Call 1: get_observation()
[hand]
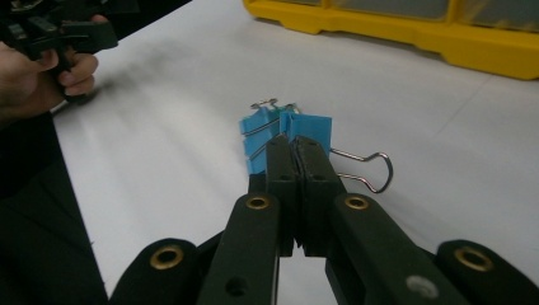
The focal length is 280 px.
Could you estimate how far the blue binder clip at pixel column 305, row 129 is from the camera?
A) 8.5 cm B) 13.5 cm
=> B
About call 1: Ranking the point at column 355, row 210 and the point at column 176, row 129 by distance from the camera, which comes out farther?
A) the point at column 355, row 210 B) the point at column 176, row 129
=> B
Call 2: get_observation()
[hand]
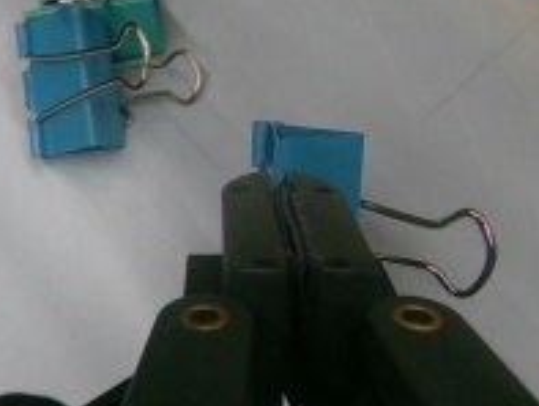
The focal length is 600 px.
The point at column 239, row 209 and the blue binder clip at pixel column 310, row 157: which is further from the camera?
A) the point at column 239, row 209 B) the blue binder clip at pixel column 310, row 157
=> B
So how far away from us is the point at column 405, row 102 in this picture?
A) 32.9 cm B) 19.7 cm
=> B
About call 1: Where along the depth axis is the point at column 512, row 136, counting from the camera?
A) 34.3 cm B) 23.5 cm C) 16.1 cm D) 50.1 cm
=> C
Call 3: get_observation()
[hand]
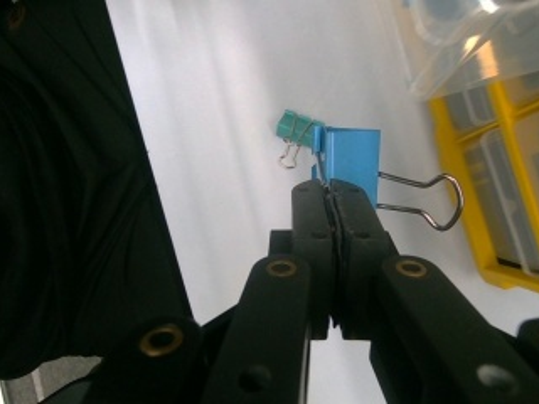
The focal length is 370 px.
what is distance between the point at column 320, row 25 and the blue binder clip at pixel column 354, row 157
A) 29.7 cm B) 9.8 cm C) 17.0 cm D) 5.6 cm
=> A
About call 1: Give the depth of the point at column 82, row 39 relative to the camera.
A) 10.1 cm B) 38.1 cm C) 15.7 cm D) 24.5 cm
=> D
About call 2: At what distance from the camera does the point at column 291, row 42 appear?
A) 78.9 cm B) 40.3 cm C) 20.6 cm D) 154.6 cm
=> C
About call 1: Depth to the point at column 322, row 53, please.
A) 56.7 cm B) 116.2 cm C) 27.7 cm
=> C
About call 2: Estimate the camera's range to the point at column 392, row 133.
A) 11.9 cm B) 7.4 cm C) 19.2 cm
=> C
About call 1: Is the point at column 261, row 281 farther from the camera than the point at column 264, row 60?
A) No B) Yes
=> A
